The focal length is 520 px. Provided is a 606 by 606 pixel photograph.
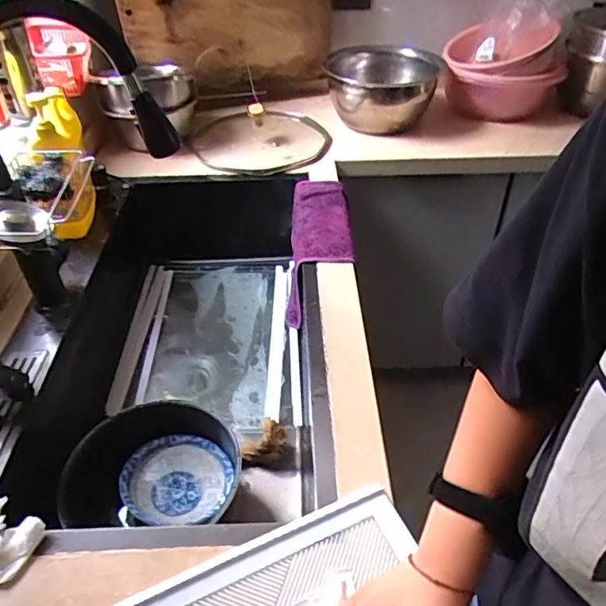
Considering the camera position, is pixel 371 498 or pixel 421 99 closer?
pixel 371 498

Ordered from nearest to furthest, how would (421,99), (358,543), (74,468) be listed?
1. (358,543)
2. (74,468)
3. (421,99)

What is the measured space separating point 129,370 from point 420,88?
3.062 ft

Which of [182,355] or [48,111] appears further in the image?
[182,355]

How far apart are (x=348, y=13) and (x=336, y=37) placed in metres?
0.084

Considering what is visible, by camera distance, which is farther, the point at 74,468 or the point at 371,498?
the point at 74,468

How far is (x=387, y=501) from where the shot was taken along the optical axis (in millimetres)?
546

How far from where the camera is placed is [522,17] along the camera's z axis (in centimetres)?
122.3

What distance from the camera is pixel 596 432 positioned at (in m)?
0.241

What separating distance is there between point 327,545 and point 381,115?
3.360 ft

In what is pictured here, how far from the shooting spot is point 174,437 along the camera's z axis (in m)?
0.794

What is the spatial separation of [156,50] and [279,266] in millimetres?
683

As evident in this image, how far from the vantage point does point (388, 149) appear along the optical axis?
128.5 centimetres

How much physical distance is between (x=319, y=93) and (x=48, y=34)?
715 millimetres

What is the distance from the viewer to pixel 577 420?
254 millimetres

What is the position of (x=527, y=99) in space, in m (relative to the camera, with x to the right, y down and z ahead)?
(0.574, -0.522, 1.334)

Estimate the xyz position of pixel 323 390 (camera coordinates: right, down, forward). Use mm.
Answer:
(26, 112, 671)

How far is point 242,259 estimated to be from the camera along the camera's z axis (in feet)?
4.057

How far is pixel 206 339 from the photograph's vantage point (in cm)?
100.4

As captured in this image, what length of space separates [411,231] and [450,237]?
0.103 m

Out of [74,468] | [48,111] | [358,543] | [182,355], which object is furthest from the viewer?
[182,355]

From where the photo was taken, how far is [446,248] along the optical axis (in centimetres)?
130.5

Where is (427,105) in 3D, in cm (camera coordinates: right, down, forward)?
(30.9, -49.1, 129.7)
